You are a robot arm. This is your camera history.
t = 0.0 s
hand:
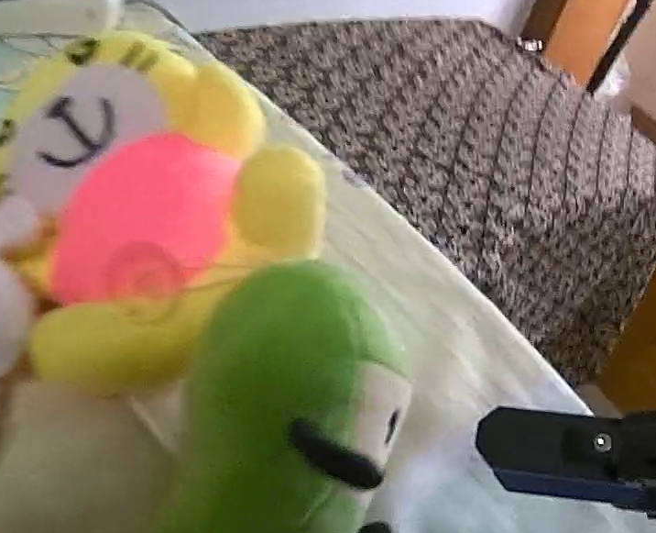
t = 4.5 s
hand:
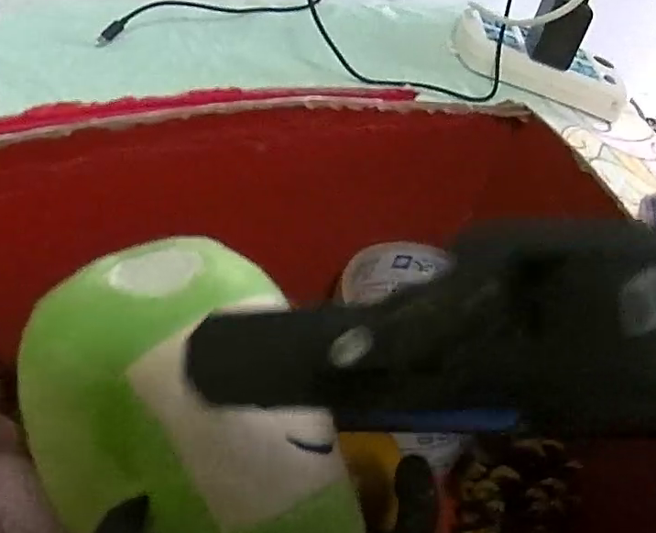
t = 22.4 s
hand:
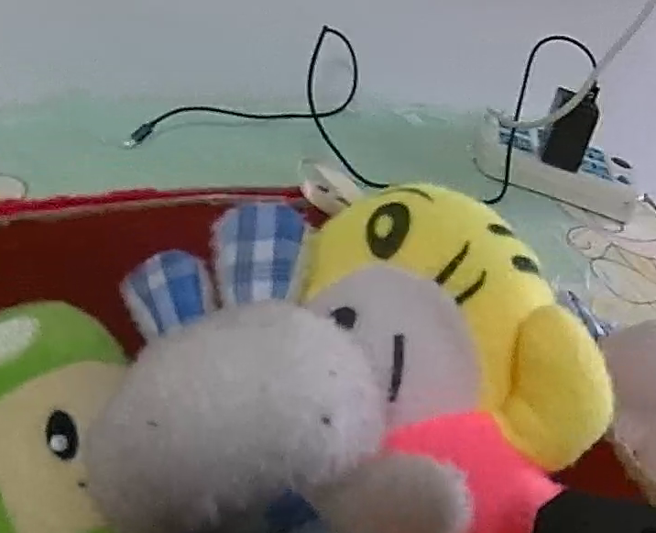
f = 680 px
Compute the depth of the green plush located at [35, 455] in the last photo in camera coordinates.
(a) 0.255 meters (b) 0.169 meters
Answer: b
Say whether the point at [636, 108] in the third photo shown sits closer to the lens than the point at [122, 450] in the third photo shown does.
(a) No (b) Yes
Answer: a
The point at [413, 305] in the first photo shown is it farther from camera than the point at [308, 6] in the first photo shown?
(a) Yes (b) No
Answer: b
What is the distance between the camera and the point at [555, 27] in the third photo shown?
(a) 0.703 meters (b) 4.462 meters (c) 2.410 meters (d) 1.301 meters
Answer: a
